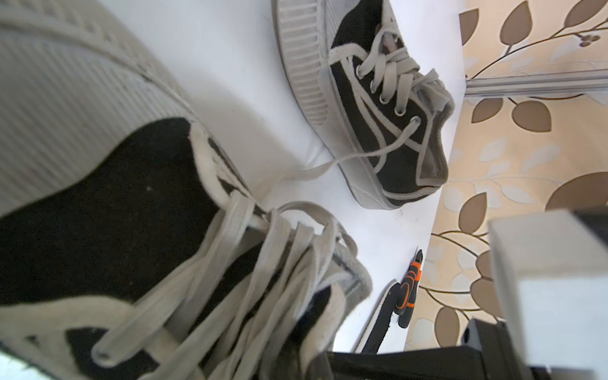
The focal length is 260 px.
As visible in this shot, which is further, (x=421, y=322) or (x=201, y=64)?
(x=421, y=322)

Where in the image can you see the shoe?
(91, 223)

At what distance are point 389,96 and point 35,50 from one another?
0.187 meters

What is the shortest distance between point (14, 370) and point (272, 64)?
184 millimetres

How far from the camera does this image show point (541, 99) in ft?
2.215

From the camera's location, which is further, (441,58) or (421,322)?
(421,322)

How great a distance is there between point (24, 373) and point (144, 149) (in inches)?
3.77

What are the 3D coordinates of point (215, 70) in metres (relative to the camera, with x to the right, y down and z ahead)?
(-0.047, -0.058, 0.142)

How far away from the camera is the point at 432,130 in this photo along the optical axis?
23.9 cm

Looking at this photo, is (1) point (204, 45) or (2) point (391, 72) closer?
(1) point (204, 45)

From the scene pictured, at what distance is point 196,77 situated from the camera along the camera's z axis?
134 mm

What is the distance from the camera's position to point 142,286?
0.087 m

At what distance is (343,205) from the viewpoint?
0.278 meters

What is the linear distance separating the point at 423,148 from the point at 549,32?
59.9 centimetres

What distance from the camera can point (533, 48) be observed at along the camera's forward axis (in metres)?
0.600

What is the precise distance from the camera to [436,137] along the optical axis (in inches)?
10.14

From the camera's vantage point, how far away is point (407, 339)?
686mm

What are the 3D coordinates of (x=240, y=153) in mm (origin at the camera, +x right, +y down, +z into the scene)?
(-39, -21, 163)
